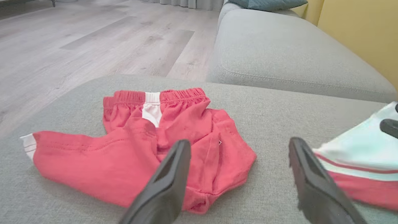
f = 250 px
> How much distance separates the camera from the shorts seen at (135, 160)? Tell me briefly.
The z-distance from the camera to the shorts seen at (135, 160) is 9.0 inches.
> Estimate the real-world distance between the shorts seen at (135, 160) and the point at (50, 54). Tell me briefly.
The shorts seen at (135, 160) and the point at (50, 54) sit about 63.4 inches from each other.
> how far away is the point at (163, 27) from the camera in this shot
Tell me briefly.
Measured from the camera, the point at (163, 27) is 95.4 inches away.
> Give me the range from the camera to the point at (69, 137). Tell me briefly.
The point at (69, 137) lies at roughly 10.6 inches from the camera.
